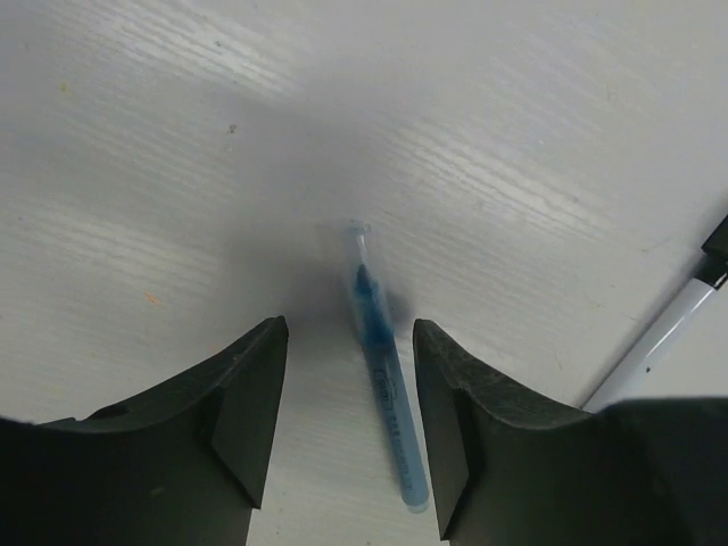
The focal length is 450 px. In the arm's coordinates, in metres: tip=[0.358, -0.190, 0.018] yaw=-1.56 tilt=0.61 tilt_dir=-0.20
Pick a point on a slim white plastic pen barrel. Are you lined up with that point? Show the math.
Slim white plastic pen barrel: pixel (622, 383)
Spot straight below the gripper: (348, 322)
Offset right in the picture ≈ 0.111 m
Offset up in the picture ≈ -0.034 m
Picture right, in the arm's axes = (cos(yaw), sin(yaw)) = (cos(-1.56), sin(-1.56)) = (0.011, -1.000)
Picture up, in the arm's axes = (-sin(yaw), cos(yaw)) = (1.000, 0.011)
Move = offset right * picture right + offset up * picture up = 0.111 * (0.011, -1.000) + (-0.034) * (1.000, 0.011) = (-0.033, -0.111) m
Target = tip + move = (0.358, -0.190) + (-0.033, -0.111) = (0.325, -0.301) m
Length of the move = sqrt((-0.033)^2 + (-0.111)^2) = 0.116 m
Lined up (within 0.02 m)? 0.116 >= 0.02, so no
